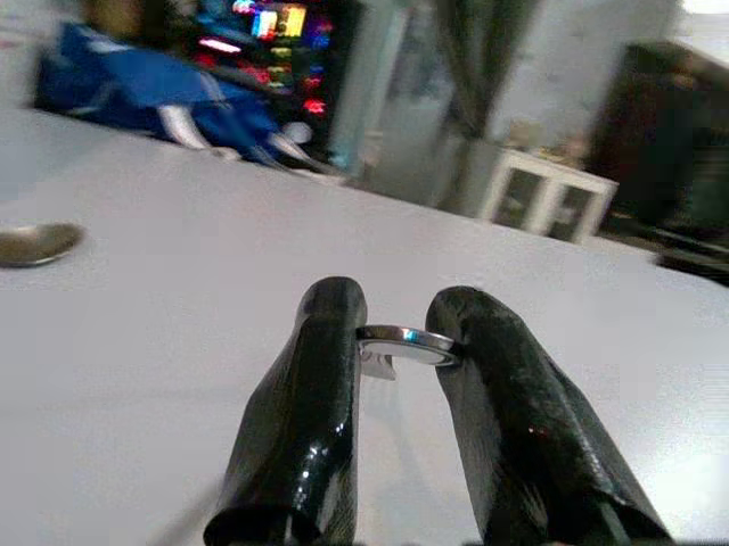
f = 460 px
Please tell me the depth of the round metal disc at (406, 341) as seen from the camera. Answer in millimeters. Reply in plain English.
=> Its depth is about 83 mm.
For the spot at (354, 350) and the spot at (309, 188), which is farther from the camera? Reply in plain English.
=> I think the spot at (309, 188).
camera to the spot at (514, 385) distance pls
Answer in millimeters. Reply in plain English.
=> Around 67 mm.
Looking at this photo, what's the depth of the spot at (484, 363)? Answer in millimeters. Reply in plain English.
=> I'd estimate 74 mm.
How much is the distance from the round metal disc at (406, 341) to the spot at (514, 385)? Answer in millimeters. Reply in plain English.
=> It's about 22 mm.
